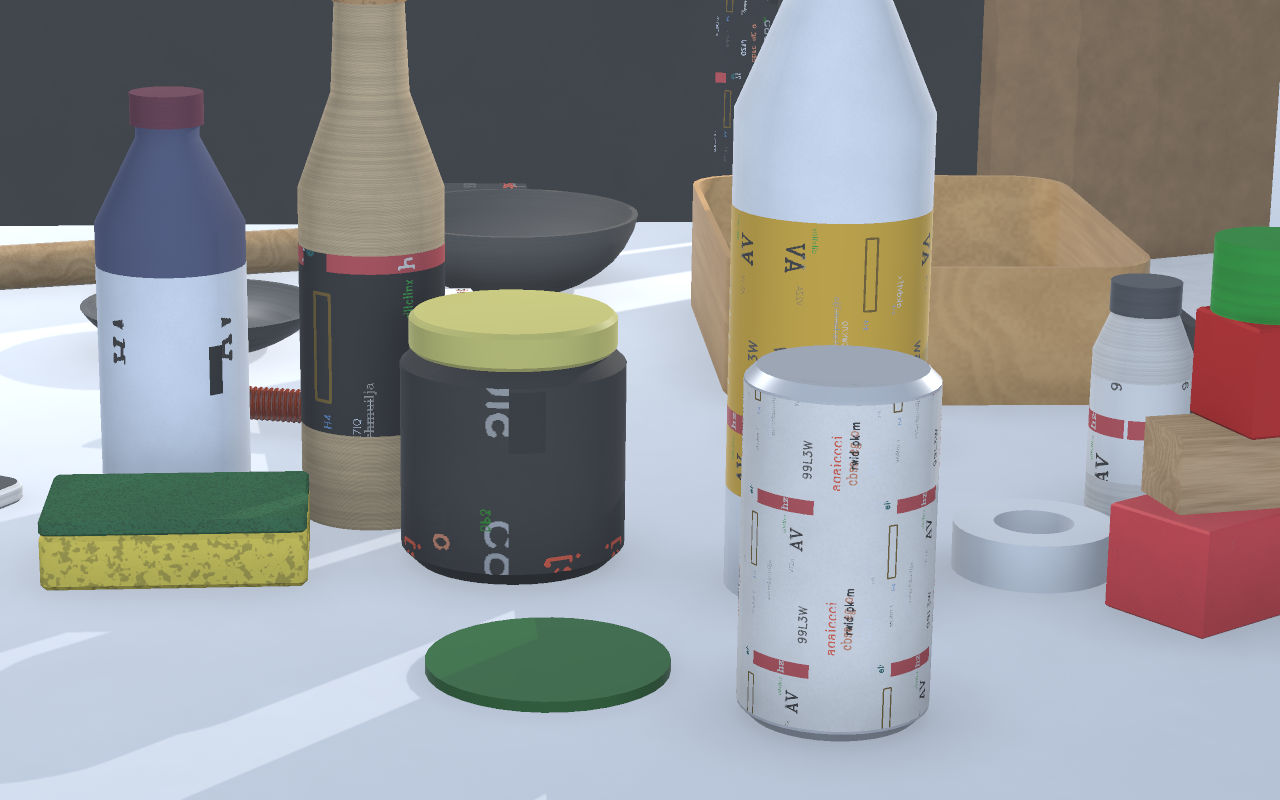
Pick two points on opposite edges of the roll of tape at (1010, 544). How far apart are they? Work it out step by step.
Real size ≈ 6.0 cm
Endpoints: (952, 542), (1107, 549)
Size in the image = sqrt((1107 - 952)^2 + (549 - 542)^2) = 155 px
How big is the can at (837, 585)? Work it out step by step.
Real size ≈ 13.3 cm
Endpoints: (834, 740), (843, 345)
Size in the image = sqrt((843 - 834)^2 + (740 - 345)^2) = 395 px
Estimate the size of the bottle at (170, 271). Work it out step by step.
Real size ≈ 15.7 cm
Endpoints: (166, 86), (175, 472)
Size in the image = sqrt((175 - 166)^2 + (472 - 86)^2) = 386 px
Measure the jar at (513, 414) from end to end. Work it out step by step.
Real size ≈ 12.2 cm
Endpoints: (513, 290), (513, 584)
Size in the image = 584 - 290 = 294 px
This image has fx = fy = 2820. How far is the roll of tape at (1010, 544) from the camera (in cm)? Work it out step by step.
Distance = focal length * real size / size in the image = 2820 * 6.0 / 155 = 109.2 cm
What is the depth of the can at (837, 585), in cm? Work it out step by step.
Distance = focal length * real size / size in the image = 2820 * 13.3 / 395 = 95.0 cm
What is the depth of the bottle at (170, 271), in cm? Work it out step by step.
Distance = focal length * real size / size in the image = 2820 * 15.7 / 386 = 114.7 cm
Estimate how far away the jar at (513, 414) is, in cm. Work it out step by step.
Distance = focal length * real size / size in the image = 2820 * 12.2 / 294 = 117.0 cm
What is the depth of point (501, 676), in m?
0.985
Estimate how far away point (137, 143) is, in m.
1.143
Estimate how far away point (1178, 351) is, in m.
1.178
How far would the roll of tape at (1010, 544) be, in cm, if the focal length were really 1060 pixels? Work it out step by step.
Distance = focal length * real size / size in the image = 1060 * 6.0 / 155 = 41.0 cm
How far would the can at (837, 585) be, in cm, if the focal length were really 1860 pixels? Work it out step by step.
Distance = focal length * real size / size in the image = 1860 * 13.3 / 395 = 62.6 cm
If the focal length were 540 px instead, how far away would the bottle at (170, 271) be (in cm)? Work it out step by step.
Distance = focal length * real size / size in the image = 540 * 15.7 / 386 = 22.0 cm
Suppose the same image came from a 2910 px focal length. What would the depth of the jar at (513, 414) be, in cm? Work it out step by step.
Distance = focal length * real size / size in the image = 2910 * 12.2 / 294 = 120.8 cm
